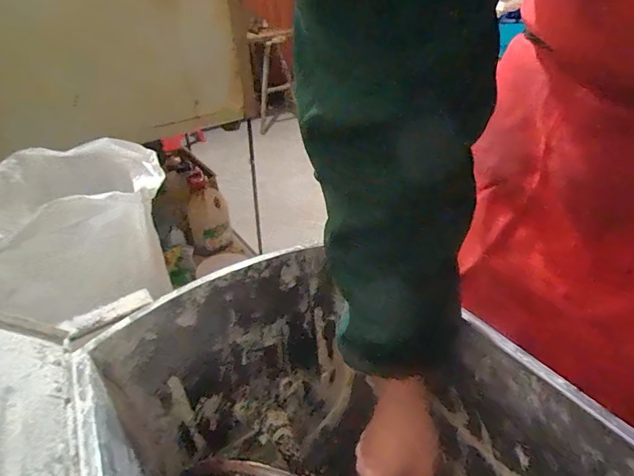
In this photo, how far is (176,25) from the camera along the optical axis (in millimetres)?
919

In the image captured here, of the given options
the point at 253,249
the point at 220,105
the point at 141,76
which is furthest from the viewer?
the point at 253,249

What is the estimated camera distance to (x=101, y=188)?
72.9 centimetres

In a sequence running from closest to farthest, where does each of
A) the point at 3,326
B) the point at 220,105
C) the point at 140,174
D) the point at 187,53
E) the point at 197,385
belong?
the point at 3,326, the point at 197,385, the point at 140,174, the point at 187,53, the point at 220,105

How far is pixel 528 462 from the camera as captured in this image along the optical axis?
13.80 inches

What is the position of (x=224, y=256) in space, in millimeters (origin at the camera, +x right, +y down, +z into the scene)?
(-341, 66, 1402)

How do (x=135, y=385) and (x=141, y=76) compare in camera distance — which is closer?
(x=135, y=385)

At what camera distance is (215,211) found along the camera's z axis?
1412 millimetres

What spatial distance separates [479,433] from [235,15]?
39.61 inches

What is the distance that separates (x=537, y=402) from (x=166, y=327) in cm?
33.8

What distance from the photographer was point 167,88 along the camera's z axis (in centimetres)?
99.2

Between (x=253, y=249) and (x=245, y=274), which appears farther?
(x=253, y=249)

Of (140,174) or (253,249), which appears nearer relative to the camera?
(140,174)

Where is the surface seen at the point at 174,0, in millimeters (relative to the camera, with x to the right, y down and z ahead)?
(-333, -550, 880)

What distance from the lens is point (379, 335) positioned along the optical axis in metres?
0.37

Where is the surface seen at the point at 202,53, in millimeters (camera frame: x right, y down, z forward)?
(-315, -503, 1044)

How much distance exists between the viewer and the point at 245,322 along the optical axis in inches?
17.66

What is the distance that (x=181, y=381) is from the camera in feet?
1.41

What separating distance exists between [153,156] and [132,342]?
0.44 meters

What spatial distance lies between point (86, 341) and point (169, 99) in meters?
0.84

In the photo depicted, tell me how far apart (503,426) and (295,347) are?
0.814 ft

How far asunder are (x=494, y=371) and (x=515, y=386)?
19mm

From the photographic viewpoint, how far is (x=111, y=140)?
2.494 feet
